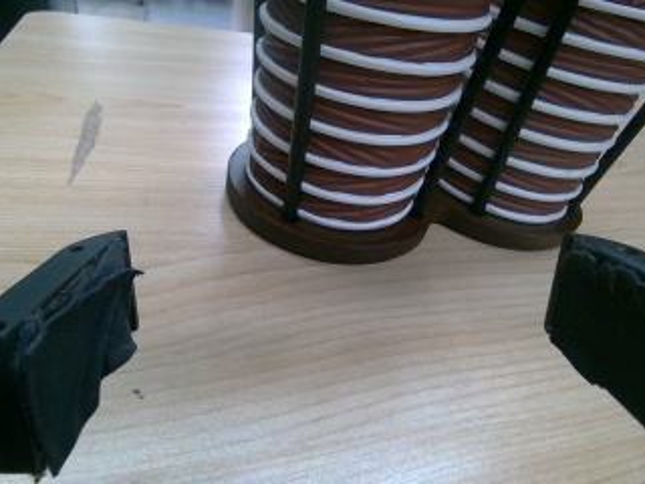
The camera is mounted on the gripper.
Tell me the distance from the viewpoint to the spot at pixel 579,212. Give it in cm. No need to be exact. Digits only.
26
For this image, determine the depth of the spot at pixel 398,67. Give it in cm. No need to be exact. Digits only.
15
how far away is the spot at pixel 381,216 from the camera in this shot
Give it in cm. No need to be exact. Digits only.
20
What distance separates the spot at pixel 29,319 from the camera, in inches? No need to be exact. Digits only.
2
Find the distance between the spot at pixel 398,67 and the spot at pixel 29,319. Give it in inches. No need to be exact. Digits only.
5
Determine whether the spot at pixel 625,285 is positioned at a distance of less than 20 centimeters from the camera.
yes
